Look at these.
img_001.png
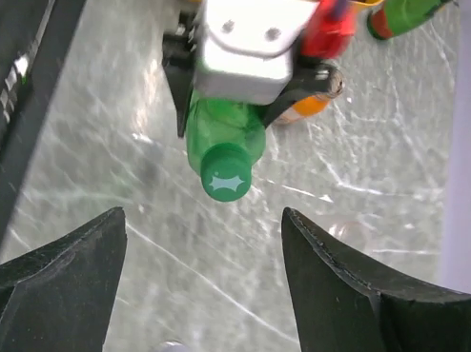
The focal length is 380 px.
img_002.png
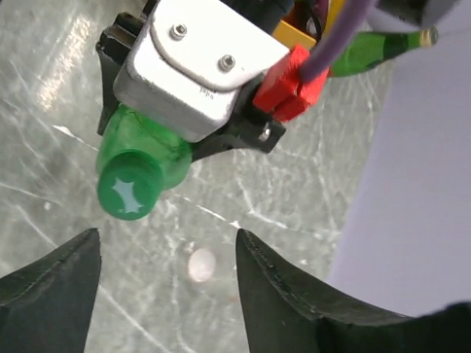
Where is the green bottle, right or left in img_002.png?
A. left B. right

A. left

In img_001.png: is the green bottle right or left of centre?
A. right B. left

A. right

